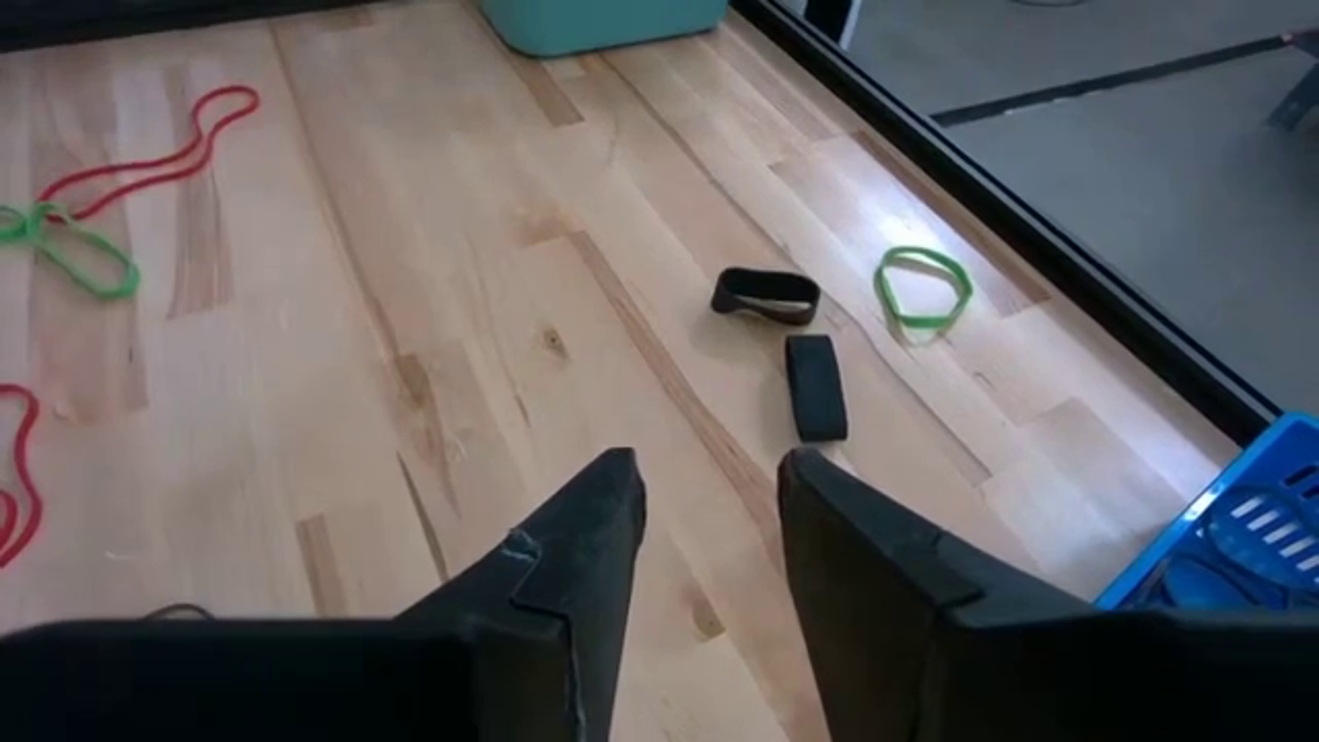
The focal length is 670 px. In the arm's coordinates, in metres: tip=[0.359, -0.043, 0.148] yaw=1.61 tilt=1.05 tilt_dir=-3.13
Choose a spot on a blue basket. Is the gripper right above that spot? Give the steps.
Blue basket: pixel (1262, 528)
Where the gripper would land: (661, 707)
Error right in the picture ≈ 0.255 m
Error up in the picture ≈ 0.072 m
Picture right, in the arm's axes = (cos(yaw), sin(yaw)) = (cos(1.61), sin(1.61)) = (-0.039, 0.999)
Picture up, in the arm's axes = (-sin(yaw), cos(yaw)) = (-0.999, -0.039)
Move = error right · picture right + error up · picture up = 0.255 · (-0.039, 0.999) + 0.072 · (-0.999, -0.039) = (-0.082, 0.252) m
Goal = tip + move = (0.359, -0.043) + (-0.082, 0.252) = (0.277, 0.209) m
Length of the move = √((-0.082)² + 0.252²) = 0.265 m
Lined up (within 0.02 m)? 0.265 ≥ 0.02, so no
